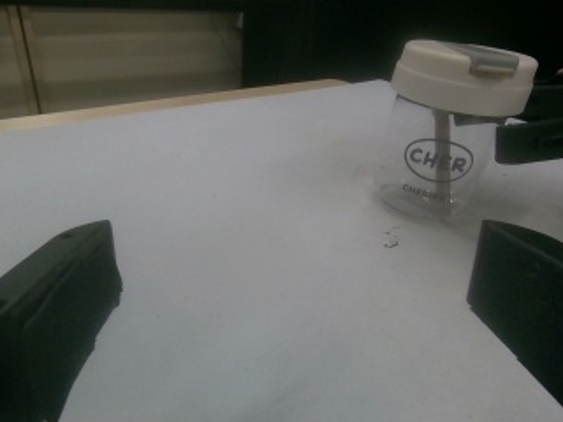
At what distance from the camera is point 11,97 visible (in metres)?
1.214

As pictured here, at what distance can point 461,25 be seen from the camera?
90.6 centimetres

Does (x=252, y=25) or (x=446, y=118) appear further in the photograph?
(x=252, y=25)

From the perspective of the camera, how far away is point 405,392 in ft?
0.552

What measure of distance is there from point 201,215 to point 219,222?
0.049ft

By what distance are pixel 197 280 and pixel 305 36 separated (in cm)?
136.4

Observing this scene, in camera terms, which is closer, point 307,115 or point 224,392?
point 224,392

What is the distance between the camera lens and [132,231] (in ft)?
0.773

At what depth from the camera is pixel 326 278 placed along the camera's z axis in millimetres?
224

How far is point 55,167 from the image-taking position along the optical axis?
0.940 ft

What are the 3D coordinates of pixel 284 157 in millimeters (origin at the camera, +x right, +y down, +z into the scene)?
(2, -50, 359)

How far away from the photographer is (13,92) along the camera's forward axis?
1211mm

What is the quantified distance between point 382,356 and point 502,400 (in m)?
0.052

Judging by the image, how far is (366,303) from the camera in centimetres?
21.2

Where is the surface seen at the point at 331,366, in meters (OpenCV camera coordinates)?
(0.022, 0.070, 0.174)

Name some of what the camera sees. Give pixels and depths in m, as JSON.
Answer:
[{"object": "jar", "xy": [451, 132], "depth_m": 0.255}]
